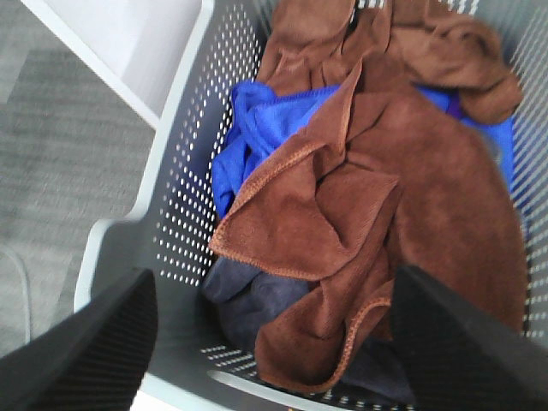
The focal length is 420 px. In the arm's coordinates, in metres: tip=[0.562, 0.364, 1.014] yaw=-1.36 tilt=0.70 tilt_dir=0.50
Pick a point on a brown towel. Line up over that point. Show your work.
Brown towel: pixel (360, 206)
Spot straight below the gripper: (325, 311)
Error right in the picture ≈ 0.025 m
Error up in the picture ≈ 0.067 m
Picture right, in the arm's axes = (cos(yaw), sin(yaw)) = (cos(-1.36), sin(-1.36)) = (0.209, -0.978)
Picture up, in the arm's axes = (-sin(yaw), cos(yaw)) = (0.978, 0.209)
Move = error right × picture right + error up × picture up = 0.025 × (0.209, -0.978) + 0.067 × (0.978, 0.209) = (0.071, -0.010) m
Target = tip + move = (0.562, 0.364) + (0.071, -0.010) = (0.633, 0.354) m
Distance to move = √(0.071² + (-0.010)²) = 0.072 m
Already lined up (within 0.02 m)? 0.072 ≥ 0.02, so no
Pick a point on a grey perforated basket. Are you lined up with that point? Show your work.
Grey perforated basket: pixel (184, 197)
Spot straight below the gripper: (325, 311)
Error right in the picture ≈ -0.113 m
Error up in the picture ≈ 0.088 m
Picture right, in the arm's axes = (cos(yaw), sin(yaw)) = (cos(-1.36), sin(-1.36)) = (0.209, -0.978)
Picture up, in the arm's axes = (-sin(yaw), cos(yaw)) = (0.978, 0.209)
Move = error right × picture right + error up × picture up = -0.113 × (0.209, -0.978) + 0.088 × (0.978, 0.209) = (0.062, 0.129) m
Target = tip + move = (0.562, 0.364) + (0.062, 0.129) = (0.624, 0.493) m
Distance to move = √(0.062² + 0.129²) = 0.143 m
Lined up (within 0.02 m)? 0.143 ≥ 0.02, so no
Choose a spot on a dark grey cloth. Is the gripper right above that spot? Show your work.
Dark grey cloth: pixel (249, 300)
Spot straight below the gripper: (325, 311)
Error right in the picture ≈ -0.066 m
Error up in the picture ≈ 0.009 m
Picture right, in the arm's axes = (cos(yaw), sin(yaw)) = (cos(-1.36), sin(-1.36)) = (0.209, -0.978)
Picture up, in the arm's axes = (-sin(yaw), cos(yaw)) = (0.978, 0.209)
Move = error right × picture right + error up × picture up = -0.066 × (0.209, -0.978) + 0.009 × (0.978, 0.209) = (-0.005, 0.066) m
Target = tip + move = (0.562, 0.364) + (-0.005, 0.066) = (0.557, 0.430) m
Distance to move = √((-0.005)² + 0.066²) = 0.066 m
Lined up (within 0.02 m)? 0.066 ≥ 0.02, so no
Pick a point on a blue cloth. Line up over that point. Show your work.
Blue cloth: pixel (258, 120)
Spot straight below the gripper: (325, 311)
Error right in the picture ≈ -0.058 m
Error up in the picture ≈ 0.160 m
Picture right, in the arm's axes = (cos(yaw), sin(yaw)) = (cos(-1.36), sin(-1.36)) = (0.209, -0.978)
Picture up, in the arm's axes = (-sin(yaw), cos(yaw)) = (0.978, 0.209)
Move = error right × picture right + error up × picture up = -0.058 × (0.209, -0.978) + 0.160 × (0.978, 0.209) = (0.144, 0.090) m
Target = tip + move = (0.562, 0.364) + (0.144, 0.090) = (0.706, 0.454) m
Distance to move = √(0.144² + 0.090²) = 0.170 m
Already lined up (within 0.02 m)? 0.170 ≥ 0.02, so no
